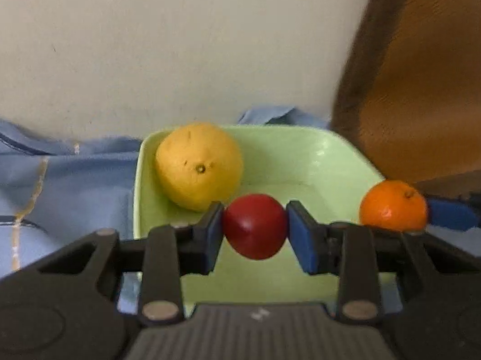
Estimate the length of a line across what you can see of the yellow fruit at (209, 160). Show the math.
Real size ≈ 6.1 cm
Edges: (161, 184), (238, 147)
Apparent size = √((238 - 161)² + (184 - 147)²) = 85 px
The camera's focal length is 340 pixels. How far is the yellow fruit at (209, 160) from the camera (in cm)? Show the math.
Distance from the camera = focal length × real size / apparent size = 340 × 6.1 / 85 = 24.4 cm
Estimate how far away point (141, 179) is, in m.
0.201
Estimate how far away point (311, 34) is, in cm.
30.9
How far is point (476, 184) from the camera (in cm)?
33.1
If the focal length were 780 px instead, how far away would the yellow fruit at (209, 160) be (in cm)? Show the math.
Distance from the camera = focal length × real size / apparent size = 780 × 6.1 / 85 = 56.0 cm
